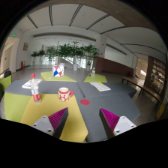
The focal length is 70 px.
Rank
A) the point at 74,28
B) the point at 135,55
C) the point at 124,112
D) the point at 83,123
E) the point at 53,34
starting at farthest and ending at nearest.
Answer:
the point at 135,55, the point at 53,34, the point at 74,28, the point at 124,112, the point at 83,123

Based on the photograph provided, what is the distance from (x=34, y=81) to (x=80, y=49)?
4.190m

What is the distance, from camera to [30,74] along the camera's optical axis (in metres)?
2.563

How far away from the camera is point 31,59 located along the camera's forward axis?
4.927 m

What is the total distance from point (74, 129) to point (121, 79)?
487.0 centimetres

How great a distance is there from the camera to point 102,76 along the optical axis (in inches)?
75.35

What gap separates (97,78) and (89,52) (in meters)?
3.221

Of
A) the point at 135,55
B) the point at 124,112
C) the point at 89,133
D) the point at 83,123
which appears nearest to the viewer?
the point at 89,133

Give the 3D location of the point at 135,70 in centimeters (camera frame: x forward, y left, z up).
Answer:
(697.5, -723.5, 182.4)

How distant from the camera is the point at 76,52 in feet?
12.765

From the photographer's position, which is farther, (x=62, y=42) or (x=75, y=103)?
(x=62, y=42)

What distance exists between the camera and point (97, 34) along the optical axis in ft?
12.568

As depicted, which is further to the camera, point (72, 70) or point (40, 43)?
point (40, 43)

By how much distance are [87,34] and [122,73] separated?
211.03 inches

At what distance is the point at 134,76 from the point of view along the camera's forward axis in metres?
7.332

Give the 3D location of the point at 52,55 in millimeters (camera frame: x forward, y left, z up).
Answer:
(5507, 3163, 2760)

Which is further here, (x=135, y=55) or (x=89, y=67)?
(x=135, y=55)

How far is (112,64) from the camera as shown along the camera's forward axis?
5.481m

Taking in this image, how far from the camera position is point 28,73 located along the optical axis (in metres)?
2.757

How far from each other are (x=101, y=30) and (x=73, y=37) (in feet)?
9.818

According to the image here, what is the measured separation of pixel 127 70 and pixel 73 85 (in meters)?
7.842

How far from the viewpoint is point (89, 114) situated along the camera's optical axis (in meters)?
0.467

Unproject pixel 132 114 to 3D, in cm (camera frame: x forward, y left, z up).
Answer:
(45.8, -48.0, -30.4)
